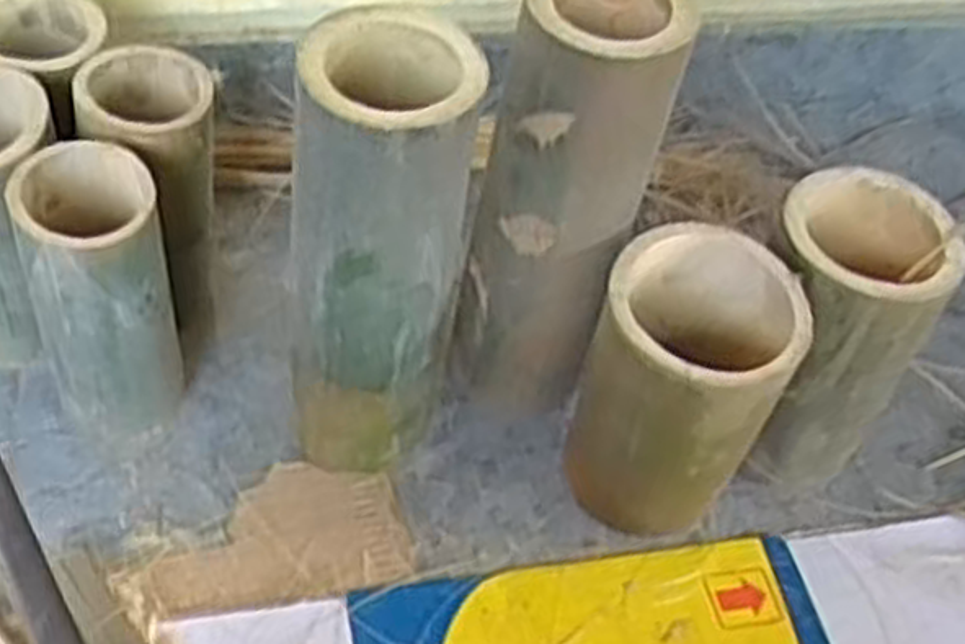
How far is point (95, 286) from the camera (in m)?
0.63
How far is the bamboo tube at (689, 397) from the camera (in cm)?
65.5
